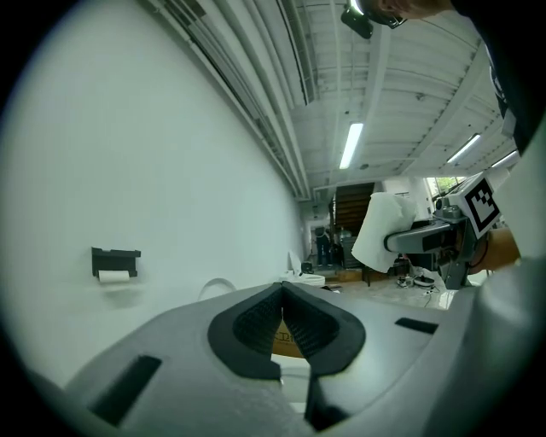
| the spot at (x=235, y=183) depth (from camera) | 113.1 cm |
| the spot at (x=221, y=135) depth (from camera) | 94.8 cm |
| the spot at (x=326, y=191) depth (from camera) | 399.6 cm |
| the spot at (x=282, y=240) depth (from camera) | 238.8 cm |
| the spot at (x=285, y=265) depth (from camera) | 233.8 cm |
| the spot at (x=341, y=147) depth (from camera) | 222.3 cm |
